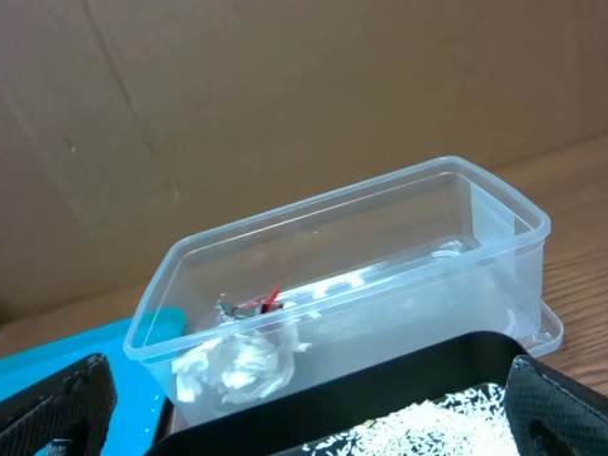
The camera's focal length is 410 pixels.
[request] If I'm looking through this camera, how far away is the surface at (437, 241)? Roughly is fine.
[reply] Approx. 46 cm.
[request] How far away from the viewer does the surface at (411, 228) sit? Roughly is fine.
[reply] Approx. 46 cm.
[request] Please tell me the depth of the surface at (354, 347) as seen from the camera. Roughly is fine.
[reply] Approx. 30 cm.
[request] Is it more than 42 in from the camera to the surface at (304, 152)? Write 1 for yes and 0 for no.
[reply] 0
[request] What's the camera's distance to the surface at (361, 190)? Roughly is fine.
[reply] Approx. 44 cm.
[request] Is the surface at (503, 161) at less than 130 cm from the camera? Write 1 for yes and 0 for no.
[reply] 1
